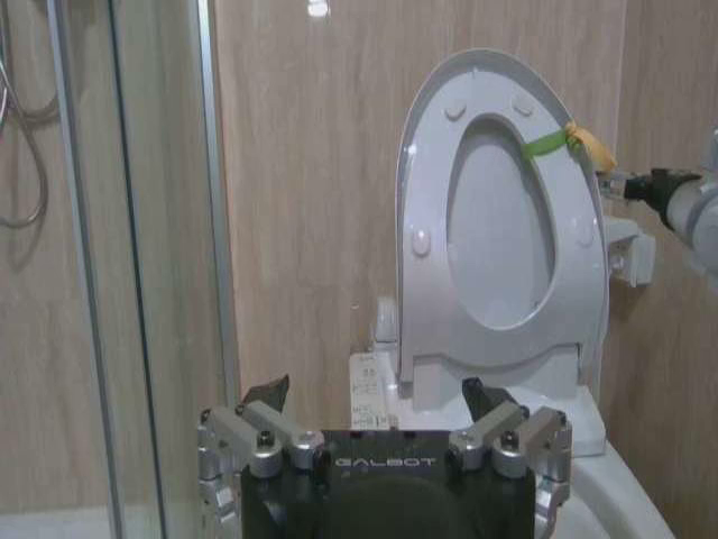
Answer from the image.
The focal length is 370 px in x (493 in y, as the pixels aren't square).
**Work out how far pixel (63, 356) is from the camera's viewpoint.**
~92.0 cm.

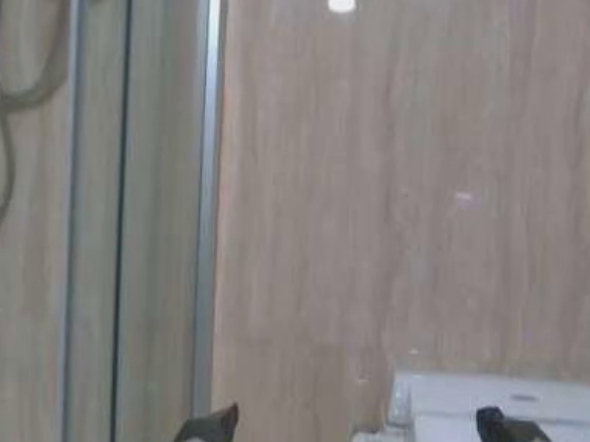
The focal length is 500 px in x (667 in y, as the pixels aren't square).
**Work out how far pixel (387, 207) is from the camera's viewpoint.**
~101.7 cm.

